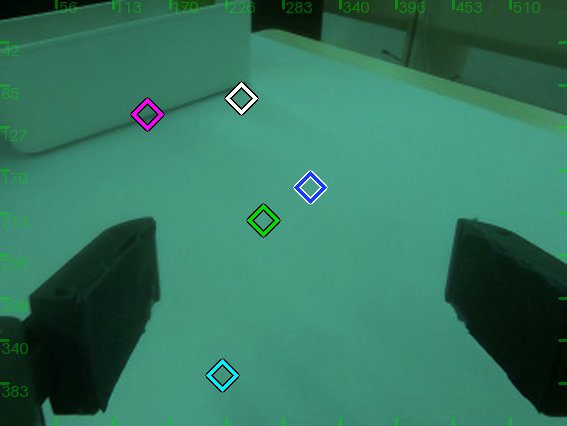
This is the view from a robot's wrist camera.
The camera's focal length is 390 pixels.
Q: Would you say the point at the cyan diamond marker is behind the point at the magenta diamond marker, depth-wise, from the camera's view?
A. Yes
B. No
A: B
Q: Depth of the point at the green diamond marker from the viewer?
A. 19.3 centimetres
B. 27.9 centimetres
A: B
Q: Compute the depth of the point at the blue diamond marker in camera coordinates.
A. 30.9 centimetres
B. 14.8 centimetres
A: A
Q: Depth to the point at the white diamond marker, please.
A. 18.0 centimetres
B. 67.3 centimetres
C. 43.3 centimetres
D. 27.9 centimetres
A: C
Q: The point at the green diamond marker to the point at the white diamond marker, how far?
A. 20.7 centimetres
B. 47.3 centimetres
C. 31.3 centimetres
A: A
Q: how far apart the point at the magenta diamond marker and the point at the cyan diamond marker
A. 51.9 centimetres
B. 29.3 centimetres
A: B
